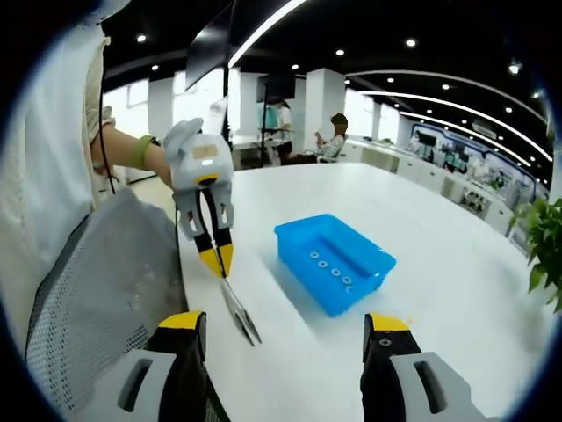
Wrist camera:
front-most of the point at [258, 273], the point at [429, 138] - the point at [258, 273]
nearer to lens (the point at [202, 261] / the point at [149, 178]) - the point at [202, 261]
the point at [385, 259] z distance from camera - 24.3 cm
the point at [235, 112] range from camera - 362.8 cm
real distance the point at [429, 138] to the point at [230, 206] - 579.4 cm
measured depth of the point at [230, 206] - 25.0 cm
